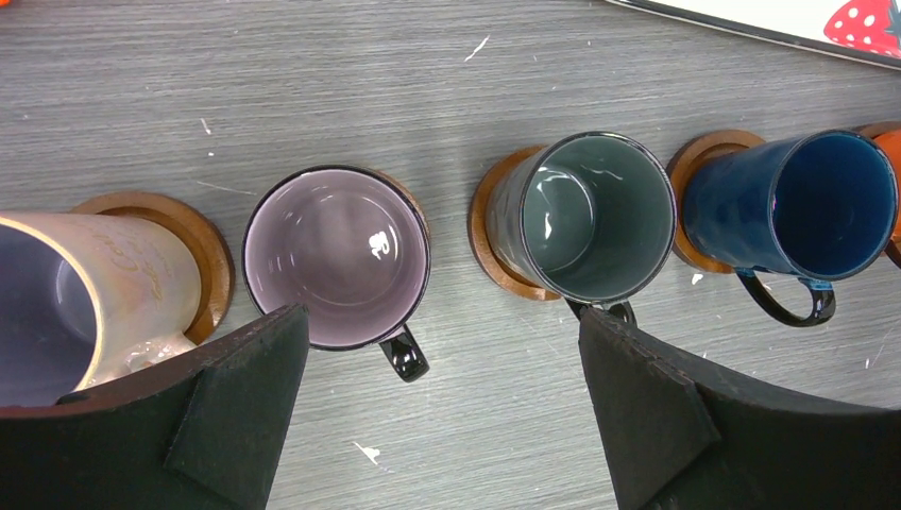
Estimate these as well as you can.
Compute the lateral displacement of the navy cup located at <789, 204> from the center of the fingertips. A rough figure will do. 25 cm right, approximately.
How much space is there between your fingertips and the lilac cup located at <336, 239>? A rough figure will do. 17 cm.
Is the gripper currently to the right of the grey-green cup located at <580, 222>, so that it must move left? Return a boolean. false
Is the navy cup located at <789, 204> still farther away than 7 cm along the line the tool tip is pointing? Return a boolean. true
